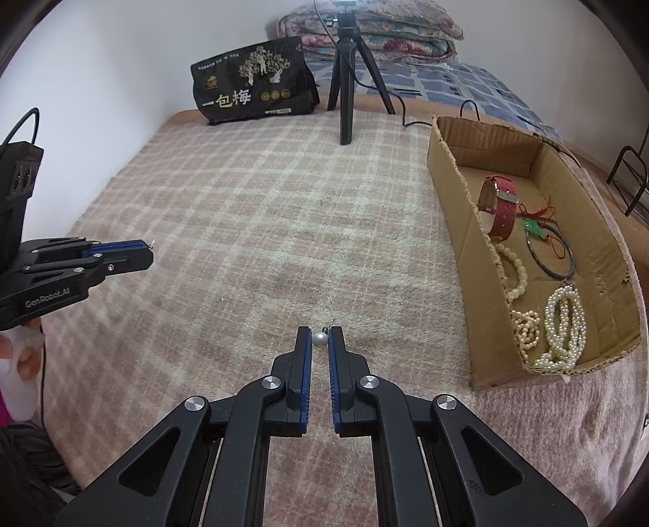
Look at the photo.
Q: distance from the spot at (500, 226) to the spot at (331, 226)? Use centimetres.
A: approx 14.2 cm
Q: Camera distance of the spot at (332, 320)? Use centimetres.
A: It's 16.9 cm away.
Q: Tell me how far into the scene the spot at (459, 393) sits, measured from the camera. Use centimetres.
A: That's 12.9 cm.
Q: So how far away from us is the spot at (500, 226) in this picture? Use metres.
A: Roughly 0.148 m from the viewpoint.
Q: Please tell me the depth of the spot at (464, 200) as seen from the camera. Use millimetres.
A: About 147 mm.
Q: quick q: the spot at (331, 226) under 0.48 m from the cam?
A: yes
